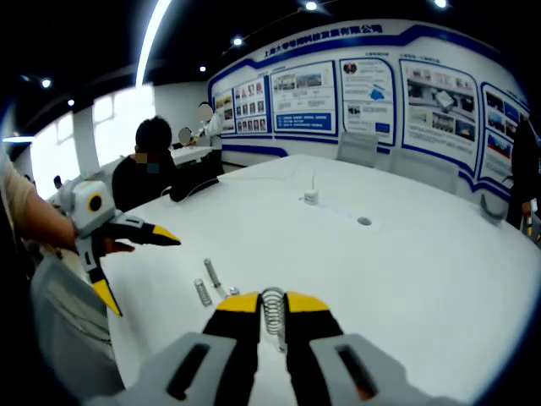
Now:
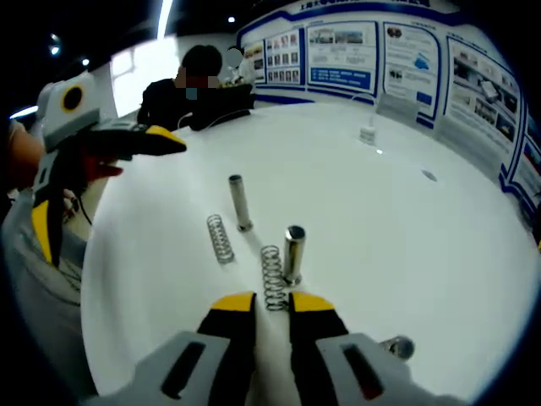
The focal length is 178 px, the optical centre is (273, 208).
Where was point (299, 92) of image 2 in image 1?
[267, 140]
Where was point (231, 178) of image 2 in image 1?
[204, 260]
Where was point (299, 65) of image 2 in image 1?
[265, 113]
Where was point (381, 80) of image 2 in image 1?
[341, 119]
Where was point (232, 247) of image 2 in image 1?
[210, 297]
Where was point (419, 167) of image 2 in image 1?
[356, 216]
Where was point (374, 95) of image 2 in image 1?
[335, 134]
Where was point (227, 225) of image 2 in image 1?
[206, 284]
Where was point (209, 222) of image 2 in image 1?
[195, 283]
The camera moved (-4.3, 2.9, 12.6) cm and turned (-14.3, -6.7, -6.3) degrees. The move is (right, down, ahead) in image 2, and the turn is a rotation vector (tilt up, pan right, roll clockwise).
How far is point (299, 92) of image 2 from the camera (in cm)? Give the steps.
Match in image 1: (267, 140)
Lens distortion: too large to triangulate
Estimated depth ≈ 251.5 cm
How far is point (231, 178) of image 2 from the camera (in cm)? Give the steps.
Match in image 1: (204, 260)
Lens distortion: too large to triangulate
Estimated depth ≈ 14.2 cm
